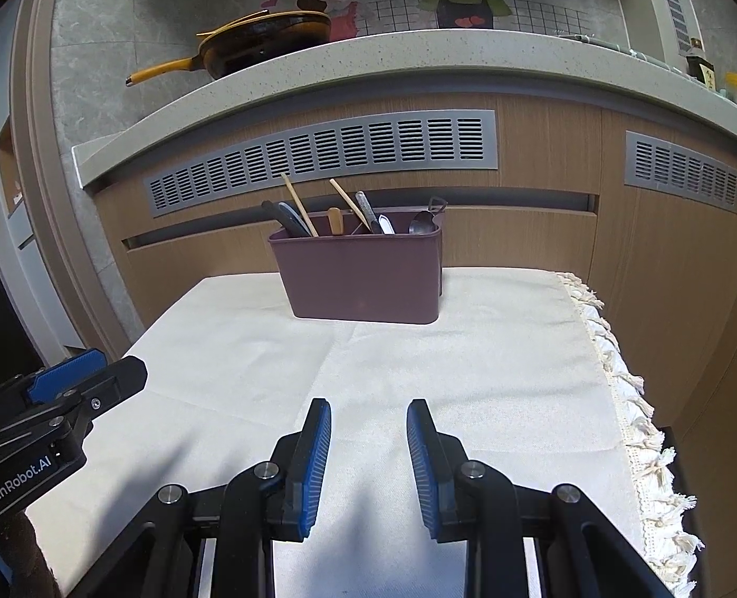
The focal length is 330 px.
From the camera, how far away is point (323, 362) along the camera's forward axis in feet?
1.044

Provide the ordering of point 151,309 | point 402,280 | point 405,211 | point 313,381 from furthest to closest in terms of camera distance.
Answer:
point 151,309 > point 405,211 > point 402,280 > point 313,381

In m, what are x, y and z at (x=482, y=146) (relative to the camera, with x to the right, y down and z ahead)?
(0.144, -0.196, 0.363)

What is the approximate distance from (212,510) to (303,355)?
27.0 cm

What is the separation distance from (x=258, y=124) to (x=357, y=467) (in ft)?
1.464

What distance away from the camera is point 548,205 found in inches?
15.32

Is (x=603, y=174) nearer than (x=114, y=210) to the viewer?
Yes

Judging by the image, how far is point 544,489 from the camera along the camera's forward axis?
0.167 metres

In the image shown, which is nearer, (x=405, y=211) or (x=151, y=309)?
(x=405, y=211)

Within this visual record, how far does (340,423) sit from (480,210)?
1.059ft

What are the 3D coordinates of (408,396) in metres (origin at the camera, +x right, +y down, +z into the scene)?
(0.034, 0.082, 0.265)

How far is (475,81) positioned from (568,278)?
11.43 inches

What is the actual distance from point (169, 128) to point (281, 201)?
0.770 ft

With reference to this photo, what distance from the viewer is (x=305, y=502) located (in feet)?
0.218

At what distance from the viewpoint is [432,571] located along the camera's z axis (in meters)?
0.137

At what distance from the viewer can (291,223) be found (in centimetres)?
37.5

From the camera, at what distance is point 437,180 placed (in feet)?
1.315

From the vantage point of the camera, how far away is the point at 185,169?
1.491ft

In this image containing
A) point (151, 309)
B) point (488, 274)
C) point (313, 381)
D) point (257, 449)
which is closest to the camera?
point (257, 449)

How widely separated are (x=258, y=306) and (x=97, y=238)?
0.505 meters

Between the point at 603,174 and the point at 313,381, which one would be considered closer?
the point at 313,381

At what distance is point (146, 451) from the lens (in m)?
0.230

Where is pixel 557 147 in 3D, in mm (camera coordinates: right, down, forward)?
(242, -202, 336)
